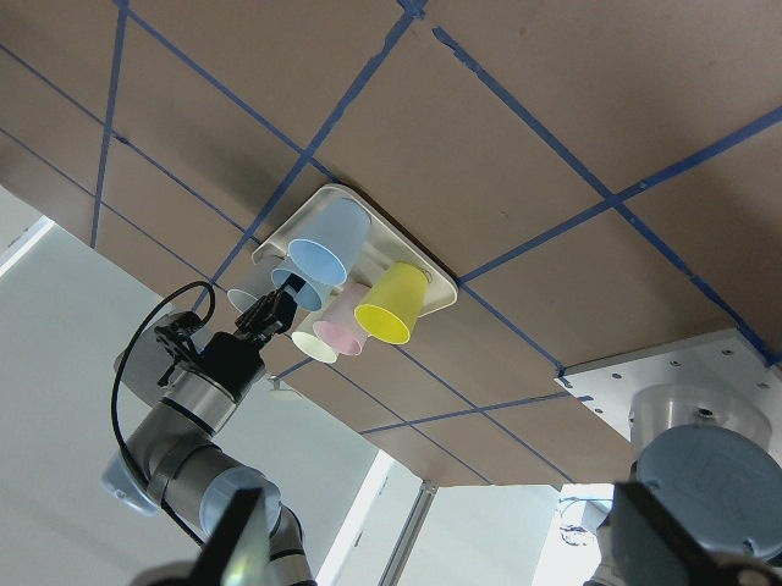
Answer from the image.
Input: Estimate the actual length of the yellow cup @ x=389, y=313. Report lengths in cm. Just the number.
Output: 10.1
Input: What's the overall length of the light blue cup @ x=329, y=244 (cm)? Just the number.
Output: 10.4
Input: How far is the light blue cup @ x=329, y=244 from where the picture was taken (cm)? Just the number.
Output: 62.6
